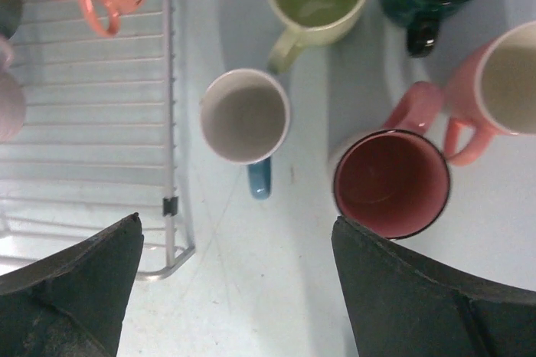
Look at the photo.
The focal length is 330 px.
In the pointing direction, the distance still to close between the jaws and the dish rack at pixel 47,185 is 21.0 cm.
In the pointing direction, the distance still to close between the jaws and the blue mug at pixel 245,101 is 21.2 cm.
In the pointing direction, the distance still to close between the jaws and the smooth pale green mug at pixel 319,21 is 22.0 cm.
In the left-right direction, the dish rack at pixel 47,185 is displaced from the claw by 27.2 cm to the left.
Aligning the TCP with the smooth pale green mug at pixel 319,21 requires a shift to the right.
